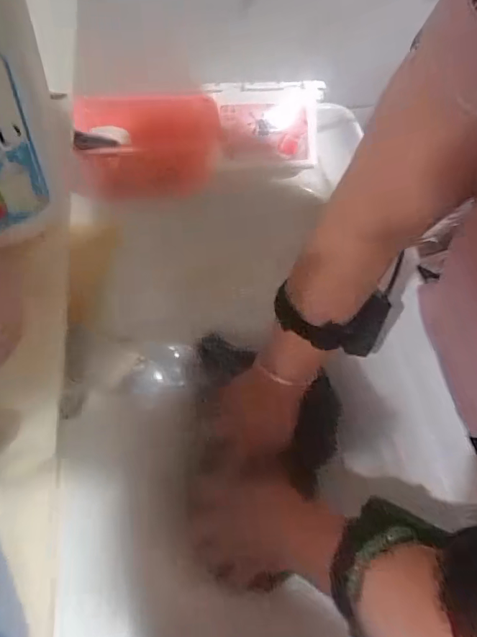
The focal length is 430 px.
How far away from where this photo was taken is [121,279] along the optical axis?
0.541m

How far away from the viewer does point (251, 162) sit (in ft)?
1.756

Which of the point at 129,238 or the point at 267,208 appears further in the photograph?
the point at 267,208

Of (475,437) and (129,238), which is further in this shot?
(129,238)

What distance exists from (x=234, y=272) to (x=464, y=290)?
33.4 cm

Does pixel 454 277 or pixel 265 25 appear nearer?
pixel 454 277

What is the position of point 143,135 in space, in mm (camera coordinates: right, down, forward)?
(-117, -225, 479)

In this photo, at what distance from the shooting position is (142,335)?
1.880 feet

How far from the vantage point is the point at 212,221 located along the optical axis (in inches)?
22.30

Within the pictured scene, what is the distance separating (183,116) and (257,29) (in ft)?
0.626

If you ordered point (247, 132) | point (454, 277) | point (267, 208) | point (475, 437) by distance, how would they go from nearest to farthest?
point (454, 277) → point (475, 437) → point (247, 132) → point (267, 208)

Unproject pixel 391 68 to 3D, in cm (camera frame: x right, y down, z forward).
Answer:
(23.3, -38.4, 60.8)

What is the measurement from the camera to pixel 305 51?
1.888 feet

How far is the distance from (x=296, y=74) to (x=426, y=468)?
537 millimetres

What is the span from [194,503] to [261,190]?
376mm

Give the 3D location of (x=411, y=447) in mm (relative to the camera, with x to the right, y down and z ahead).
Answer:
(176, 119, 533)

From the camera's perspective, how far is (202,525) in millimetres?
546

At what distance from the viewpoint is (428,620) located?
35.5 cm

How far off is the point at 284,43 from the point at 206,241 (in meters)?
0.314

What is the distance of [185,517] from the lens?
547 mm

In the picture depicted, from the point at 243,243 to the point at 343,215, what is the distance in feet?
0.848

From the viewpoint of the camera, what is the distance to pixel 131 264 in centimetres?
54.1

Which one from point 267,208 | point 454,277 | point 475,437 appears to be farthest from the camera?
point 267,208
